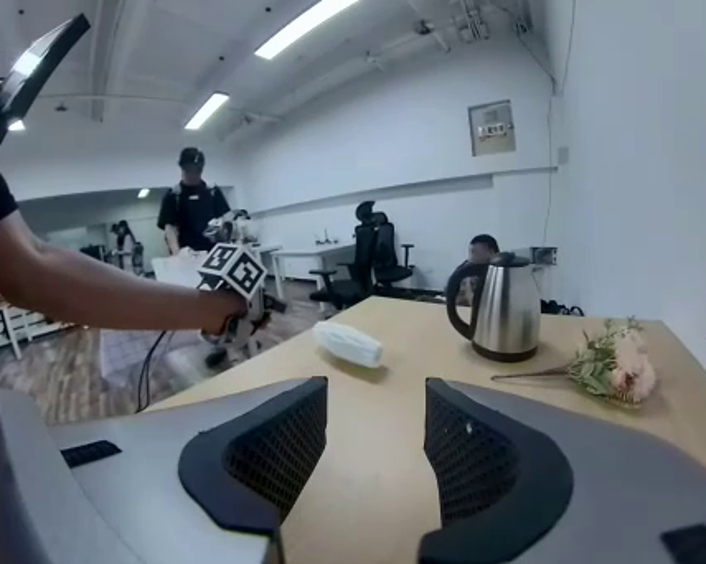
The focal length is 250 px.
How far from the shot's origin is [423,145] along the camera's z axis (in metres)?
2.565

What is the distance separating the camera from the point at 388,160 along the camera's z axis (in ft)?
9.490

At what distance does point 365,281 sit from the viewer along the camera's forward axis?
6.969 feet

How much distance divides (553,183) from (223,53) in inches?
161.81

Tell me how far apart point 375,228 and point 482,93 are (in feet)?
6.201

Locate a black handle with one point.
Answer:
[457,300]

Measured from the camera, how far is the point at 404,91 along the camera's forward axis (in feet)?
8.096

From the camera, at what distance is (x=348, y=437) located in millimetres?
352

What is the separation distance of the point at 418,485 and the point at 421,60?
3.526 metres

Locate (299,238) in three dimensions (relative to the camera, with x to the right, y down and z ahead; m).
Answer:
(-0.969, -0.779, 4.386)

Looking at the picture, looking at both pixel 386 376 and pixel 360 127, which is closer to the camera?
pixel 386 376

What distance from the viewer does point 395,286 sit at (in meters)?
3.398

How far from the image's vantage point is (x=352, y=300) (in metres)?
2.094

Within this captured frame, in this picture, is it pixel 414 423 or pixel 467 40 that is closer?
pixel 414 423

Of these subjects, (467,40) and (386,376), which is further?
(467,40)

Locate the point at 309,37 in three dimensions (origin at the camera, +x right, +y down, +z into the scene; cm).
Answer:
(-55.2, -280.4, 209.2)

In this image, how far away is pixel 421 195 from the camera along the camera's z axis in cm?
282.1

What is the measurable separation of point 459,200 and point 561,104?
56.25 inches
